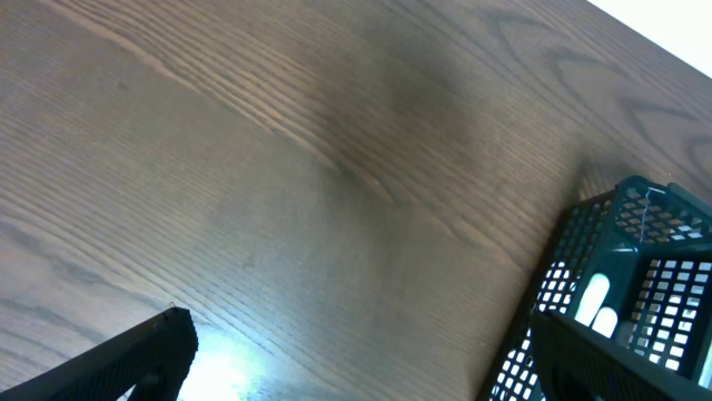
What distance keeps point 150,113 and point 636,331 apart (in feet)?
1.76

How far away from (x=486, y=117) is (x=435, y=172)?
0.291 ft

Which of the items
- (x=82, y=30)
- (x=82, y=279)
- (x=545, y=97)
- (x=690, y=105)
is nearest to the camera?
(x=82, y=279)

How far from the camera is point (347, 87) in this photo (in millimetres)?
378

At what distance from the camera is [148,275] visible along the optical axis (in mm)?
322

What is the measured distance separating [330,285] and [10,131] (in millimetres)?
321

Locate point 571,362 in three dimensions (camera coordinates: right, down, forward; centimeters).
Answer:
(4.6, 3.5, 7.8)

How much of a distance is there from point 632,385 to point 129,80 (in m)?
0.42

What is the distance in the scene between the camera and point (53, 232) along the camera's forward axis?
315 mm

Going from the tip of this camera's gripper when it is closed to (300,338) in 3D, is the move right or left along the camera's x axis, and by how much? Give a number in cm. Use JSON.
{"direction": "left", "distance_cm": 5.3}

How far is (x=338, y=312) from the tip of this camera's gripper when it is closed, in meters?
0.26

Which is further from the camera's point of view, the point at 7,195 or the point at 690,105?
the point at 690,105

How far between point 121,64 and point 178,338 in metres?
0.36

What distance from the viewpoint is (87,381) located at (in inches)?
2.37

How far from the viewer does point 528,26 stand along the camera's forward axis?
42.4cm

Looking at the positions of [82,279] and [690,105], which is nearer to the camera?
[82,279]

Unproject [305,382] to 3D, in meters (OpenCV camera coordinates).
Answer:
(-0.049, 0.166, 0.329)

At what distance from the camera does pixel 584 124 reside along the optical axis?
0.42 m

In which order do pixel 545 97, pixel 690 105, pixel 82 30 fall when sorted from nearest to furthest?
pixel 82 30, pixel 545 97, pixel 690 105

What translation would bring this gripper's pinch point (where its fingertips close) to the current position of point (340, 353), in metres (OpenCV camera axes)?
(-0.016, 0.109, 0.243)

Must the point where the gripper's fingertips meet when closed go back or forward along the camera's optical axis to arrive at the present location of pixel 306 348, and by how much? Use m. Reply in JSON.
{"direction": "forward", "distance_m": 0.239}

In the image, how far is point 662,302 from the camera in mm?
362

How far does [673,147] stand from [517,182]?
8.48 inches

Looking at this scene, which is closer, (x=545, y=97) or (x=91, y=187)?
(x=91, y=187)

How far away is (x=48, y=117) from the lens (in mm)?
329

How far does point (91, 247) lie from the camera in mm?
318

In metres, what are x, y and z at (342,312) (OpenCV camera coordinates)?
(-0.016, 0.106, 0.344)
